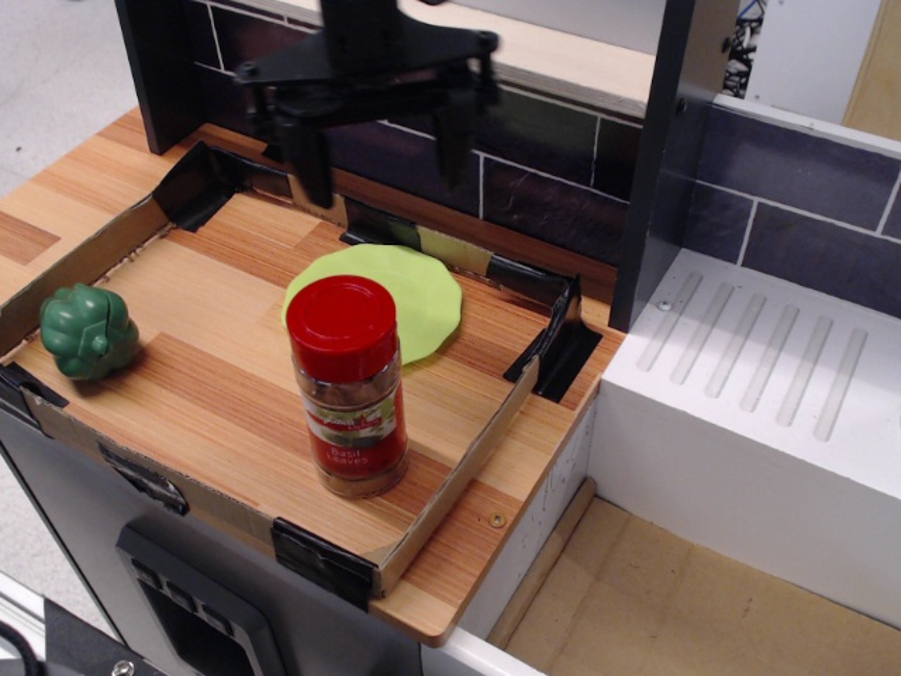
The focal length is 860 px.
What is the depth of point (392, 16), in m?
0.310
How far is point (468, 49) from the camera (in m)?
0.333
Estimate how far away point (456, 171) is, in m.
0.369
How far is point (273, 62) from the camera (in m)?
0.334
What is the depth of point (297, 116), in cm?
33.7
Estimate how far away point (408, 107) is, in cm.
35.0
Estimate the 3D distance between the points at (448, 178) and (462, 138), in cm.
2.3
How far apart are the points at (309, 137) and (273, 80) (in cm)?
2.6
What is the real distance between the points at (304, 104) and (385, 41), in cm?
4.8
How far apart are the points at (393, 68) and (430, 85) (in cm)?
2.7
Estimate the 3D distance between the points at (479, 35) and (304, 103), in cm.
7.5
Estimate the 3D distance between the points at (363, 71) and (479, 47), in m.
0.046
